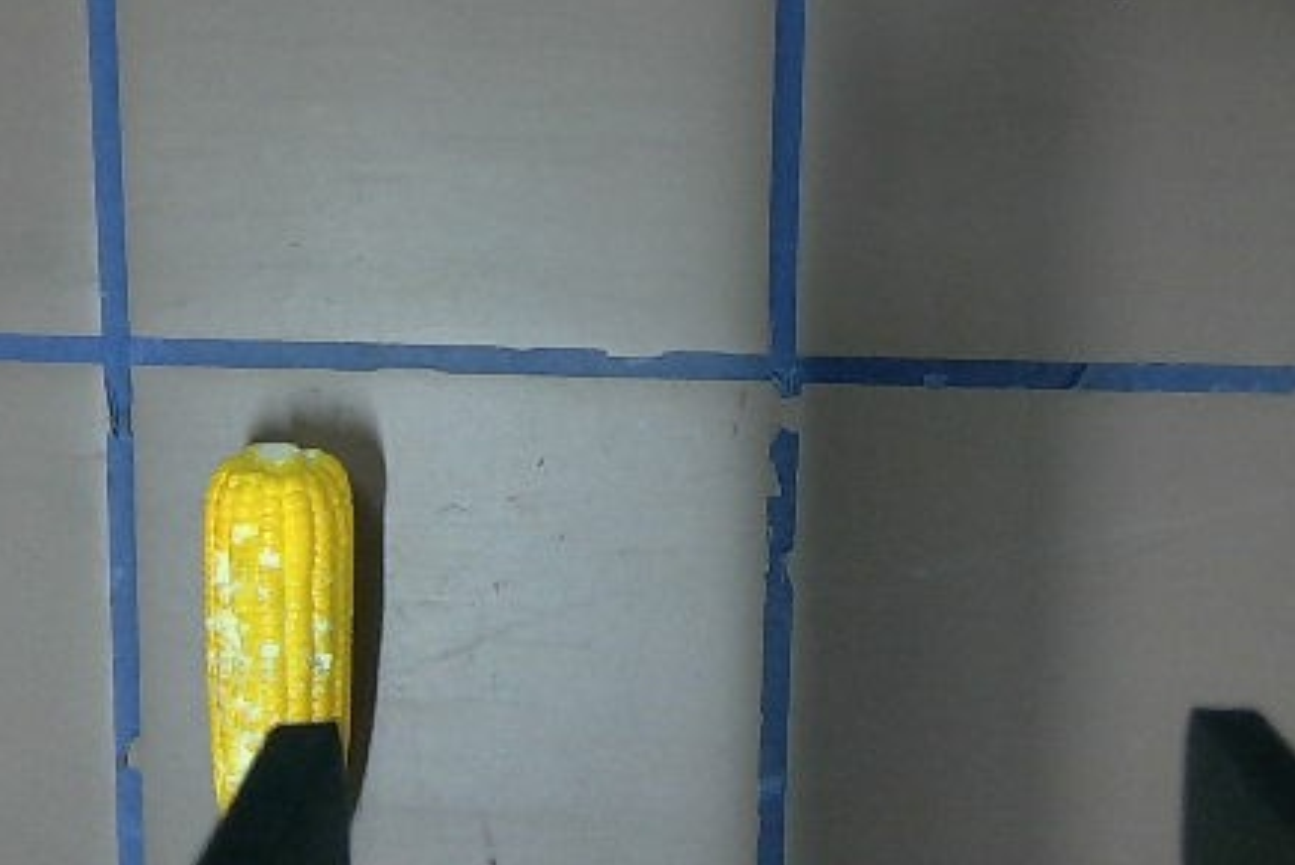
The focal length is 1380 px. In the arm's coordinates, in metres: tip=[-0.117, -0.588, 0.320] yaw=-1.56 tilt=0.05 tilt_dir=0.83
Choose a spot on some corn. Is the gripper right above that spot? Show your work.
Corn: pixel (277, 515)
Spot straight below the gripper: (722, 343)
Offset right in the image ≈ -0.148 m
Offset up in the image ≈ -0.048 m
Image right, in the arm's axes = (cos(yaw), sin(yaw)) = (cos(-1.56), sin(-1.56)) = (0.011, -1.000)
Image up, in the arm's axes = (-sin(yaw), cos(yaw)) = (1.000, 0.011)
Move = offset right × image right + offset up × image up = -0.148 × (0.011, -1.000) + (-0.048) × (1.000, 0.011) = (-0.050, 0.147) m
New position = tip + move = (-0.117, -0.588) + (-0.050, 0.147) = (-0.167, -0.441) m
Length of the move = √((-0.050)² + 0.147²) = 0.155 m
Lined up (within 0.02 m)? 0.155 ≥ 0.02, so no
